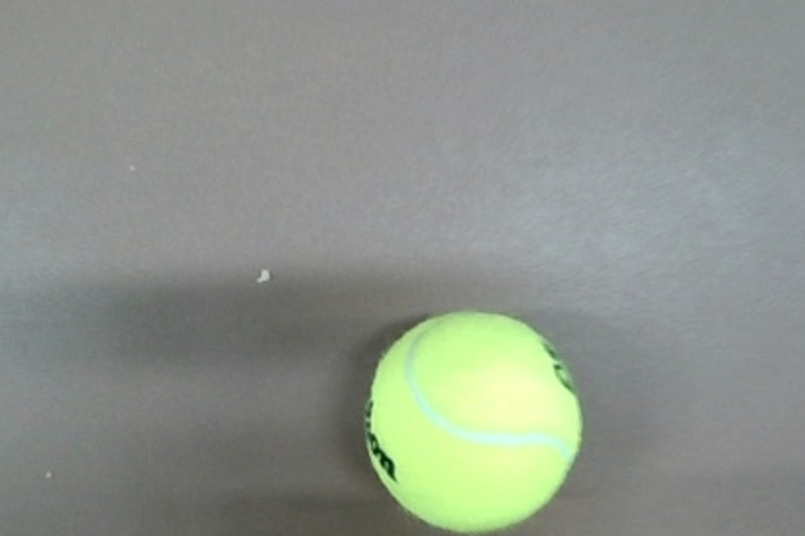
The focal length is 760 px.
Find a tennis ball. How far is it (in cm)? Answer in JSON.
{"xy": [472, 413], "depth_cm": 21.8}
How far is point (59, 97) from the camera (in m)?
0.262
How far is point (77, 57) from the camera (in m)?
0.260
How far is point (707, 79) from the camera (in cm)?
26.4
